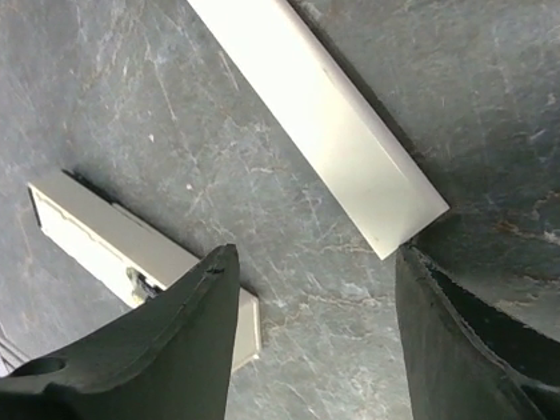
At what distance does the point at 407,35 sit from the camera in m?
0.124

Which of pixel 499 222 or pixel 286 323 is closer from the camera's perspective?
pixel 499 222

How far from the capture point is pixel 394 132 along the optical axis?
5.45 inches

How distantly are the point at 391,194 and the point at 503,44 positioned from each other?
46mm

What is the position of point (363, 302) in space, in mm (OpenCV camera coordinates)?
(25, 28, 173)

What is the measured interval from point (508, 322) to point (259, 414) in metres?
0.187

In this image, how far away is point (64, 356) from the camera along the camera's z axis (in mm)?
83

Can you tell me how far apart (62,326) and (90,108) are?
0.256 meters

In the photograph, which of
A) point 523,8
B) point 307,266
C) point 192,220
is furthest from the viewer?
point 192,220

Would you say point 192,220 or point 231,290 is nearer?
point 231,290

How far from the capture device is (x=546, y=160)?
11.2cm

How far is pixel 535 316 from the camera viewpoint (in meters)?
0.129

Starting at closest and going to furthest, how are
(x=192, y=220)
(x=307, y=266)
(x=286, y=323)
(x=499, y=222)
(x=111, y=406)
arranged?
(x=111, y=406) < (x=499, y=222) < (x=307, y=266) < (x=286, y=323) < (x=192, y=220)

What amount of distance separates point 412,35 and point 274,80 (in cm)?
4.6

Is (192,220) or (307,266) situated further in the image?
(192,220)

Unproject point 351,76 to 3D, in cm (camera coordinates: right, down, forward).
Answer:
(1.8, -3.3, 14.2)

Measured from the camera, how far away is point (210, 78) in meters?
0.187

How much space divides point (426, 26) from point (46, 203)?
22.5 cm

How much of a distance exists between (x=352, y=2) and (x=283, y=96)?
35mm

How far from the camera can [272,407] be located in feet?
0.806

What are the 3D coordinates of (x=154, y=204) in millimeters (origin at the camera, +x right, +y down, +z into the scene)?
(-54, -3, 254)

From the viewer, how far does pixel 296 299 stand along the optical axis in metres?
0.199

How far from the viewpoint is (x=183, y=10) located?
7.18 inches
